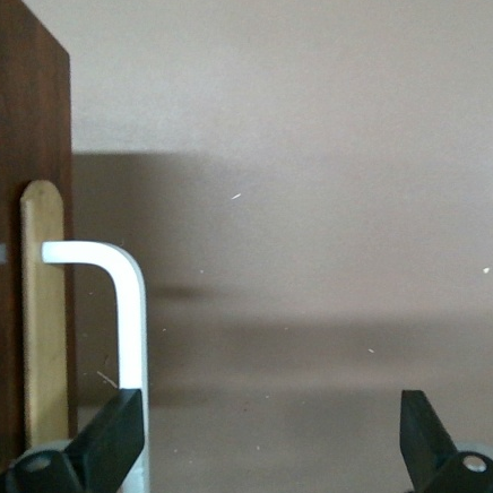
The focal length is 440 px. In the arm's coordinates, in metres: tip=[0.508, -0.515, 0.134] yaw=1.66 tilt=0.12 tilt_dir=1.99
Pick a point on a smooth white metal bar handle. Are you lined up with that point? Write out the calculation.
Smooth white metal bar handle: pixel (112, 259)
Going straight down, the gripper lands at: (261, 322)
Gap right in the picture ≈ -0.053 m
Gap up in the picture ≈ 0.058 m
Picture right, in the arm's axes = (cos(yaw), sin(yaw)) = (cos(1.66), sin(1.66)) = (-0.089, 0.996)
Picture up, in the arm's axes = (-sin(yaw), cos(yaw)) = (-0.996, -0.089)
Move = gap right · picture right + gap up · picture up = -0.053 · (-0.089, 0.996) + 0.058 · (-0.996, -0.089) = (-0.053, -0.058) m
New position = tip + move = (0.508, -0.515) + (-0.053, -0.058) = (0.455, -0.573) m
Length of the move = √((-0.053)² + (-0.058)²) = 0.079 m
Lined up (within 0.02 m)? 0.079 ≥ 0.02, so no
